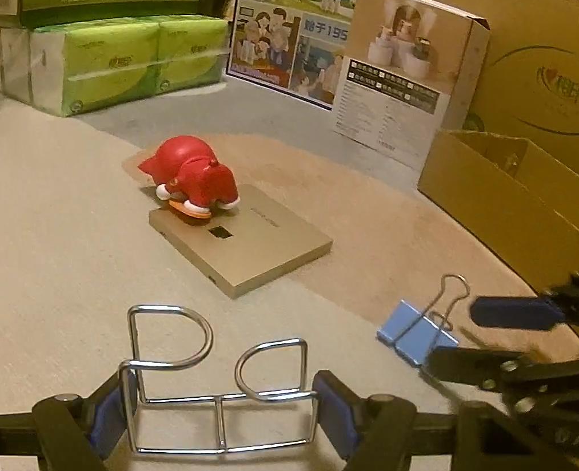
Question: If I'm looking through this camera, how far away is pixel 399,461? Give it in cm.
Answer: The range from the camera to pixel 399,461 is 7cm.

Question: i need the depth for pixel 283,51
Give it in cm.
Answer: Pixel 283,51 sits 57cm from the camera.

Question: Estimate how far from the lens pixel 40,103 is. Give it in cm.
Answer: Relative to the camera, pixel 40,103 sits at a depth of 40cm.

